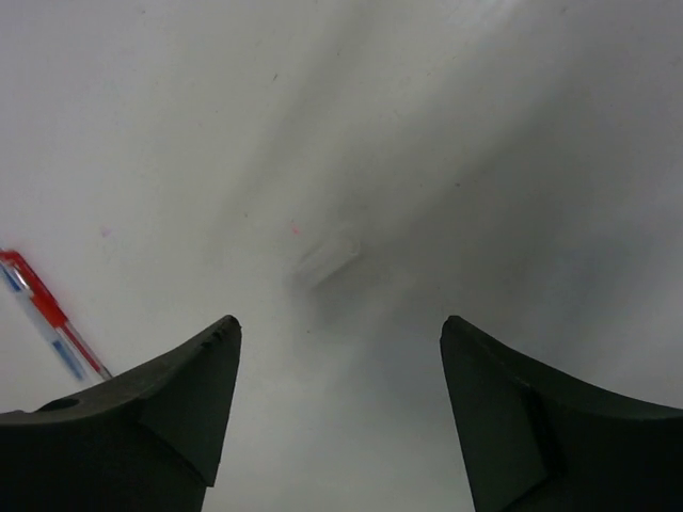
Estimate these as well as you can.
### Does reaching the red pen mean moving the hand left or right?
Left

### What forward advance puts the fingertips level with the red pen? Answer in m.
Around 0.102 m

